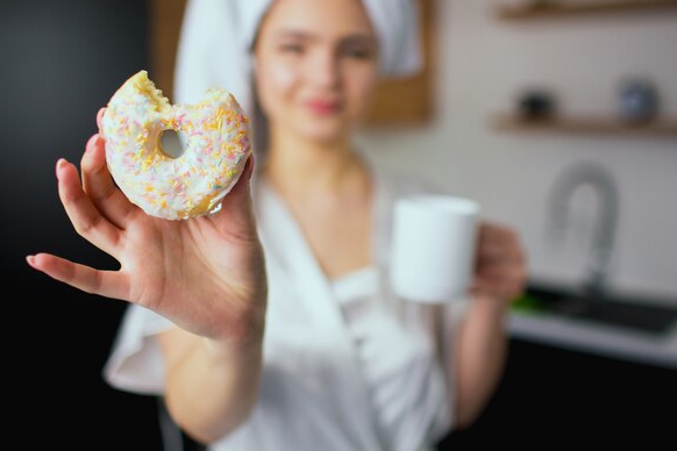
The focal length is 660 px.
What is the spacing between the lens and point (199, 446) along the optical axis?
1308mm

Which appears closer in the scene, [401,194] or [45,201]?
[401,194]

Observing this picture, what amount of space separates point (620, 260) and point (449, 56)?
104 centimetres

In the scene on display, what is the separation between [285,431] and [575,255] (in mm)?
1954

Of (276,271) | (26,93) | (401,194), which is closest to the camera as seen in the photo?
(276,271)

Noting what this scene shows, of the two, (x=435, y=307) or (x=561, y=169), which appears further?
(x=561, y=169)

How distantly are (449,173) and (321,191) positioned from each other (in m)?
1.84

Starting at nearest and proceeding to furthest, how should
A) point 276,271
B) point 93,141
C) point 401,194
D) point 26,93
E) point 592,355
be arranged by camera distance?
point 93,141
point 276,271
point 401,194
point 592,355
point 26,93

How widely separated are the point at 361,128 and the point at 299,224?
2012 mm

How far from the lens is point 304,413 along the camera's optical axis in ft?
2.96

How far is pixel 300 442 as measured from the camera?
0.91 meters

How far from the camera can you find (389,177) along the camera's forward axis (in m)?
1.12

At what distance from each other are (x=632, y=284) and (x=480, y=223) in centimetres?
172

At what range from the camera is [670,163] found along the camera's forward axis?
2343mm

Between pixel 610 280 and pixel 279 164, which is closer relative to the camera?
pixel 279 164

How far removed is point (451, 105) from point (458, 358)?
1.80m

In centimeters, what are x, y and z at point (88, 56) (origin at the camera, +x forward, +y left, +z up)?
(243, 93, 63)

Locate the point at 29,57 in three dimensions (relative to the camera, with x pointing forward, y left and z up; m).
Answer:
(2.32, 1.09, 0.60)

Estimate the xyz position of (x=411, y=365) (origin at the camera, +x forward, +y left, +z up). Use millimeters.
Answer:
(958, -105, -203)

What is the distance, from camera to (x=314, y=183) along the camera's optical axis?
102 cm

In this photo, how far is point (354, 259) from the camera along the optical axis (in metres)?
1.01

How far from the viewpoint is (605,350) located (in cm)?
185

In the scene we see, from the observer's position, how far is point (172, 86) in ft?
9.01
